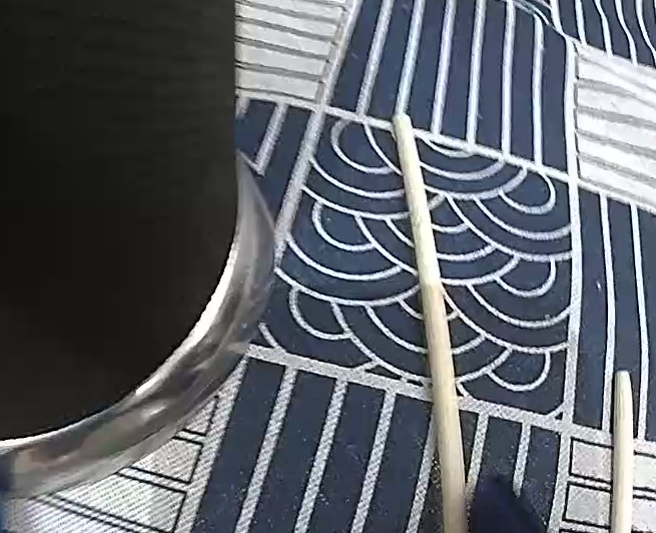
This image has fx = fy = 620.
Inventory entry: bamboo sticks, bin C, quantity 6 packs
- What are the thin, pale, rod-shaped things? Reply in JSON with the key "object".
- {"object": "wooden sticks"}
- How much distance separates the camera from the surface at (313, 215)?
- About 14.9 cm.
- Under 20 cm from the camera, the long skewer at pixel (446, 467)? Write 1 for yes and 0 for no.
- 1
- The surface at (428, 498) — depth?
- About 11.8 cm.
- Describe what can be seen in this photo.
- Two thin, pale wooden sticks lie on a cloth patterned in navy and white, with stripes and overlapping wave-like arcs. A large dark shape with a shiny, curved, see-through edge fills the left side. A small dark blue tip shows at the bottom.
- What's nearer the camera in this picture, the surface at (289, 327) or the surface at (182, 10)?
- The surface at (182, 10).
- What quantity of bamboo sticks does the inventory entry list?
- The entry lists 6 packs of bamboo sticks.
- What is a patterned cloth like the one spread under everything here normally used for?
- It is normally used to cover and protect a surface such as a table.
